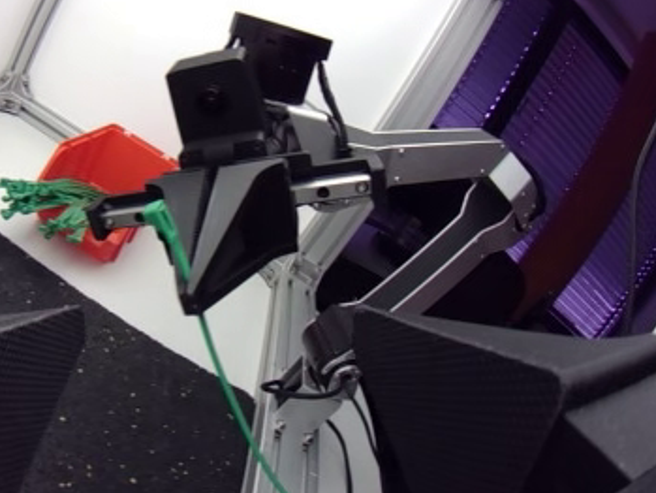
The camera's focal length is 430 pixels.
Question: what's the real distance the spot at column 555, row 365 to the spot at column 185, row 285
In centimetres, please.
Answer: roughly 12.1cm

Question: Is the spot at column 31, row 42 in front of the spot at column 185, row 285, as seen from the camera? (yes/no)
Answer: no

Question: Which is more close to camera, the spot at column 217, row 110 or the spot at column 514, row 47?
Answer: the spot at column 217, row 110

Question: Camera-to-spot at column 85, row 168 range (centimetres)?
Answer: roughly 58.6cm

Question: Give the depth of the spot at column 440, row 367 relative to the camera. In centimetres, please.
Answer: roughly 7.6cm

